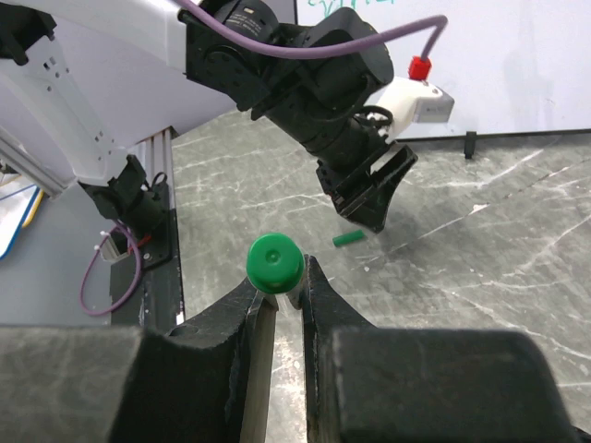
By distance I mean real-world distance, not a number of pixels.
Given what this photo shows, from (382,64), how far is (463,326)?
0.275 meters

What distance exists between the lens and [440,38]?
0.490 metres

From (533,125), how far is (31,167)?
94.1cm

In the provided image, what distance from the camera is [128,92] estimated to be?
769 millimetres

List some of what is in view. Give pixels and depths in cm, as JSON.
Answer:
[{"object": "pen", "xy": [274, 263], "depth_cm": 10.0}]

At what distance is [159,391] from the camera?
0.039 metres

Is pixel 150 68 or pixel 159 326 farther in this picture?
pixel 150 68

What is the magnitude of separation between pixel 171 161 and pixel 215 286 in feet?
1.172

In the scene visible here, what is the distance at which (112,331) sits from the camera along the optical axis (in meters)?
0.034

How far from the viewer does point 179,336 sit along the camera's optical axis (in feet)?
0.230

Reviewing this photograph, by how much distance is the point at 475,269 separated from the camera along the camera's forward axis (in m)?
0.412

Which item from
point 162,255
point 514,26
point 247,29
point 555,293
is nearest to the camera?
point 247,29

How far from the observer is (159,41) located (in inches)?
11.67

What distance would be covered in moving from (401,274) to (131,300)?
402 millimetres

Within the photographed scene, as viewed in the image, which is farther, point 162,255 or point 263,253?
point 162,255

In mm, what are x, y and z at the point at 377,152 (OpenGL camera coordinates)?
(75, 67, -365)

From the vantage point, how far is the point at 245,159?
2.238 feet

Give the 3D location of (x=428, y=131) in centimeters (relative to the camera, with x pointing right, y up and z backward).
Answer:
(18.3, 12.8, -52.5)
